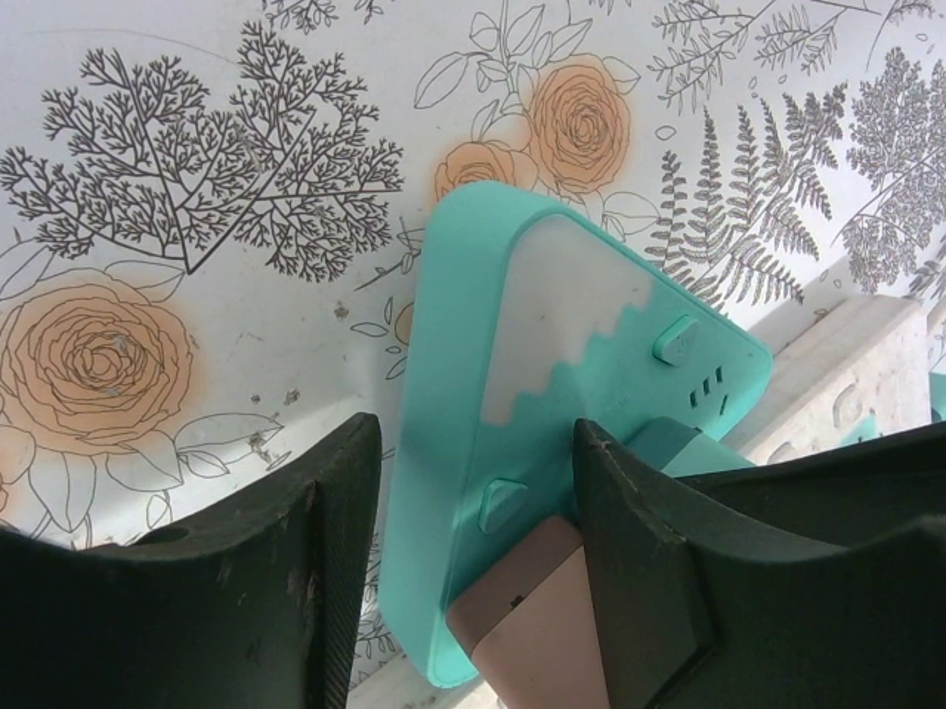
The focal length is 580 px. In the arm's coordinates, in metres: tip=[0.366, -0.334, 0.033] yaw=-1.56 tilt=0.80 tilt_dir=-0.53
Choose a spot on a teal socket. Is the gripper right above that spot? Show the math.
Teal socket: pixel (503, 340)
Spot straight below the gripper: (472, 428)
Error right in the image ≈ -0.006 m (measured in the arm's xy plane; from this camera angle, the point appears right of the landing spot)
Error up in the image ≈ 0.027 m
Image right, in the arm's axes = (cos(yaw), sin(yaw)) = (cos(-1.56), sin(-1.56)) = (0.011, -1.000)
Image up, in the arm's axes = (-sin(yaw), cos(yaw)) = (1.000, 0.011)
Move = error right × image right + error up × image up = -0.006 × (0.011, -1.000) + 0.027 × (1.000, 0.011) = (0.027, 0.006) m
Goal = tip + move = (0.366, -0.334) + (0.027, 0.006) = (0.393, -0.328) m
Length of the move = √(0.027² + 0.006²) = 0.028 m
Lined up (within 0.02 m)? 0.028 ≥ 0.02, so no
